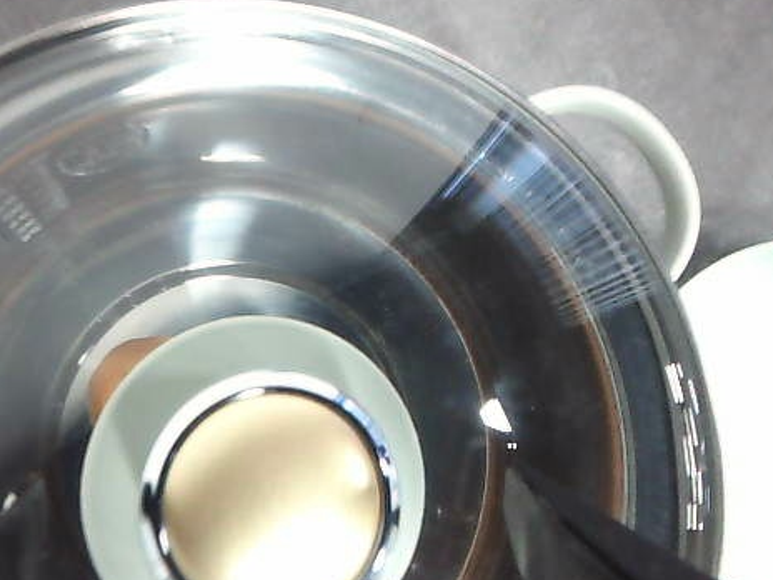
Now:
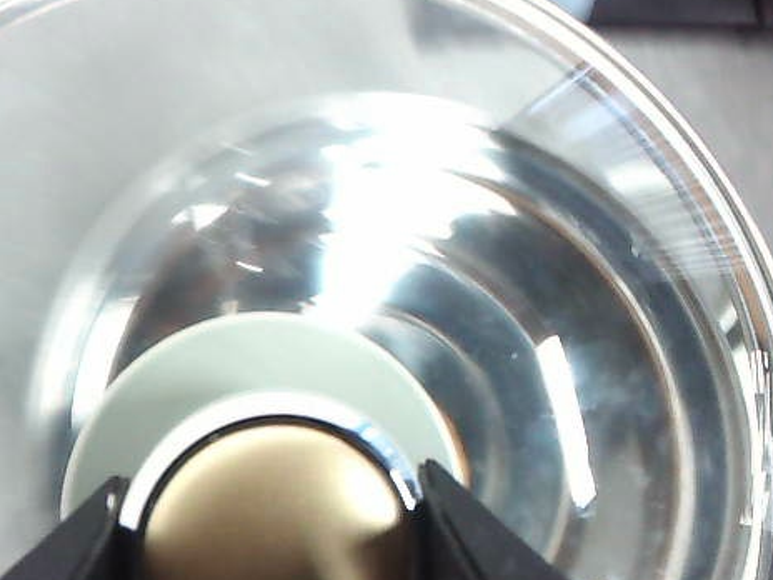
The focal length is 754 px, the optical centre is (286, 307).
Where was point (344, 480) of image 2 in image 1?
moved
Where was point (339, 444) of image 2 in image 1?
moved
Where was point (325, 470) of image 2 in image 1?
moved
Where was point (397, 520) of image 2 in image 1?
moved
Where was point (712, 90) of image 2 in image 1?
out of view
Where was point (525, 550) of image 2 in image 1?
on the gripper
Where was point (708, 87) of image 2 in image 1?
out of view
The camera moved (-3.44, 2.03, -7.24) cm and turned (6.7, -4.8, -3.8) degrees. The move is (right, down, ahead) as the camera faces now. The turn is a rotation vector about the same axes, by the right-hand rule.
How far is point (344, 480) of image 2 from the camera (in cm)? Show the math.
In image 1: it moved, so can't triangulate
Depth by eye: about 10.7 cm
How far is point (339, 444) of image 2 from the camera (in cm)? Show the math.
In image 1: it moved, so can't triangulate
Depth by eye: about 10.8 cm
